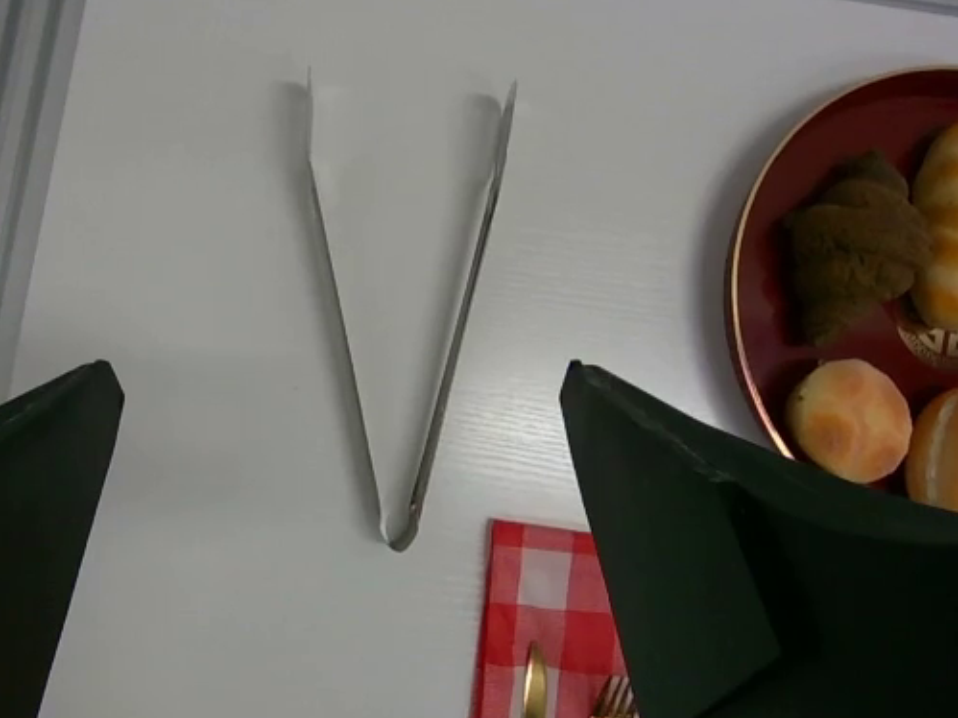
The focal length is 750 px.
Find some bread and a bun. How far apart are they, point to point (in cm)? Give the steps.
Bread: at (847, 411), depth ≈ 40.7 cm
Bun: at (945, 189), depth ≈ 44.2 cm
Offset in the image plane ≈ 15.0 cm
Depth offset = 44.2 - 40.7 = 3.5 cm
Total distance = sqrt(offset in the image plane^2 + depth offset^2) = sqrt(15.0^2 + 3.5^2) = 15.4 cm
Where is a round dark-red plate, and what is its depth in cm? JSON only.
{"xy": [893, 114], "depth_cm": 46.7}
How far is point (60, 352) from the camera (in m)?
0.424
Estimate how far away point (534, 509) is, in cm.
42.5
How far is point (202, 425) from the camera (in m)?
0.423
